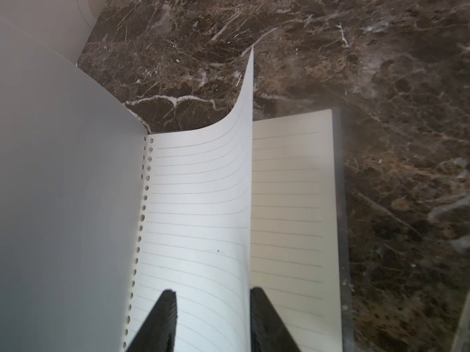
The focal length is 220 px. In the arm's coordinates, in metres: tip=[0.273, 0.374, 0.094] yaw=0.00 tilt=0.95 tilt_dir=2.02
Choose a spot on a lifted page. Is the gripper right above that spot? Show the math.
Lifted page: pixel (198, 198)
Going straight down, the gripper lands at: (270, 285)
Offset right in the image ≈ -0.063 m
Offset up in the image ≈ 0.066 m
Image right, in the arm's axes = (cos(yaw), sin(yaw)) = (cos(0.00), sin(0.00)) = (1.000, 0.000)
Image up, in the arm's axes = (-sin(yaw), cos(yaw)) = (0.000, 1.000)
Move = offset right × image right + offset up × image up = -0.063 × (1.000, 0.000) + 0.066 × (0.000, 1.000) = (-0.063, 0.066) m
Target = tip + move = (0.273, 0.374) + (-0.063, 0.066) = (0.210, 0.440) m
Distance to move = √((-0.063)² + 0.066²) = 0.091 m
Lined up (within 0.02 m)? 0.091 ≥ 0.02, so no
